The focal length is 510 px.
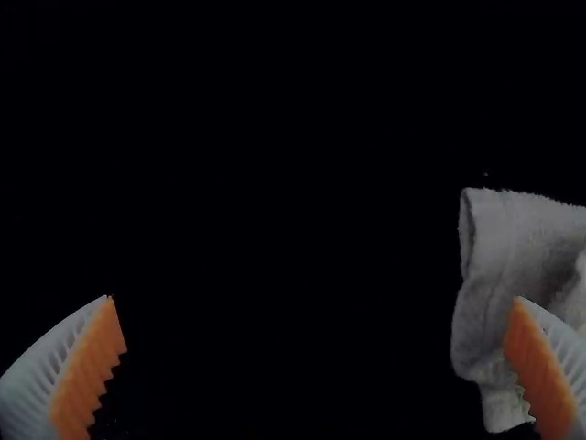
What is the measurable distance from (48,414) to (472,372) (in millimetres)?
150

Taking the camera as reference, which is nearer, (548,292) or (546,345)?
(546,345)

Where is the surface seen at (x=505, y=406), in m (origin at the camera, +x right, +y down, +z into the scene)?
(0.070, 0.067, 0.168)

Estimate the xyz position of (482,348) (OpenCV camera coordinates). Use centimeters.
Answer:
(6.1, 4.5, 17.7)

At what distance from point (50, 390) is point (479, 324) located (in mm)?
149

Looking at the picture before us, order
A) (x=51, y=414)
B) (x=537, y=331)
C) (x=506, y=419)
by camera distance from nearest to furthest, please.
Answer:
(x=51, y=414)
(x=537, y=331)
(x=506, y=419)

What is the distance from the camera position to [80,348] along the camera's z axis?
9.8cm

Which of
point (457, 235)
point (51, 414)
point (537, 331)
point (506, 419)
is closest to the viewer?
point (51, 414)

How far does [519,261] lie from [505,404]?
0.055 m

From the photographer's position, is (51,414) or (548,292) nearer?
(51,414)

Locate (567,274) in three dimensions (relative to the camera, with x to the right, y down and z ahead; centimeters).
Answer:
(9.7, 1.8, 17.5)

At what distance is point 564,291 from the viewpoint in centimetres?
17.5

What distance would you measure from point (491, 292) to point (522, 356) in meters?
0.066

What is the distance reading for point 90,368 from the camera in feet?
0.332

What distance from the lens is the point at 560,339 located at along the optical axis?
101 millimetres

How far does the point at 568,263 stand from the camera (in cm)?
17.4

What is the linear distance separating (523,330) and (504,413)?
2.88 inches

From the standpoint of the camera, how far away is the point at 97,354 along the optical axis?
0.348ft

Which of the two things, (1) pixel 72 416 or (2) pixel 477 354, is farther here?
(2) pixel 477 354

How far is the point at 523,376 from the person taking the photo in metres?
0.111

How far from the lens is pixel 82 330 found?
4.08 inches

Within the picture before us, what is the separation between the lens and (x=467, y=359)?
0.179m

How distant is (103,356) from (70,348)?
13 mm
